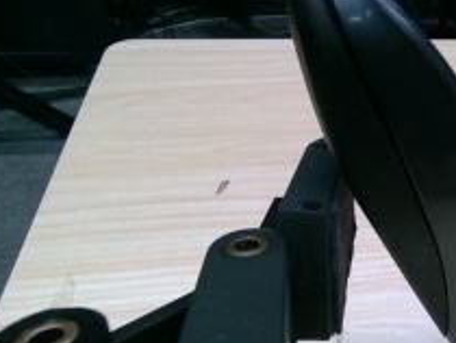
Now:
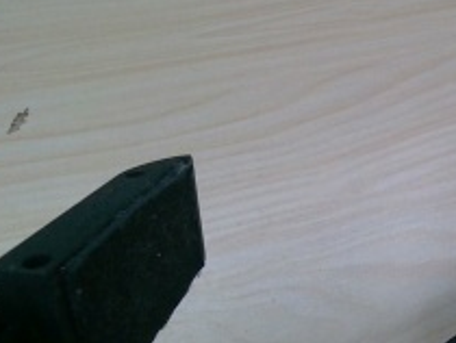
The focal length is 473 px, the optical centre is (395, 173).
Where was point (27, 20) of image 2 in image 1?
[230, 121]
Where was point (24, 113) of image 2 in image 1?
[226, 182]
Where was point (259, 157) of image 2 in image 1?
hidden
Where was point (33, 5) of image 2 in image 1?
[234, 112]
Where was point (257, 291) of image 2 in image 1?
[380, 324]
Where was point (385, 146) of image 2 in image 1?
out of view
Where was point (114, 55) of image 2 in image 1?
[285, 149]
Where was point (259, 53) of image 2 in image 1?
hidden
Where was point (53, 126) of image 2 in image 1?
[244, 193]
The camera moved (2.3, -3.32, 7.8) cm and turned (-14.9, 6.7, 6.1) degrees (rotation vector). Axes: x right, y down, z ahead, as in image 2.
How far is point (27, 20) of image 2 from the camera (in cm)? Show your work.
In image 1: (230, 121)
Lens distortion: too large to triangulate
Estimated depth ≈ 26.7 cm
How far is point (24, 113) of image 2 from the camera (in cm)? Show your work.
In image 1: (226, 182)
Lens distortion: small
With the camera's turn undone = (226, 182) rotated by (14.9, -6.7, -6.1) degrees = (150, 77)
Parallax in x = 150 - 24 = 126 px
Pixels from centre = 150 - 395 = -245 px
Depth = (focal length * move right - pixels from centre * move ahead) / parallax = (473 * 2.3 - (-245) * 7.8) / 126 = (1087.9 - (-1911)) / 126 = 2998.9 / 126 = 23.8 cm
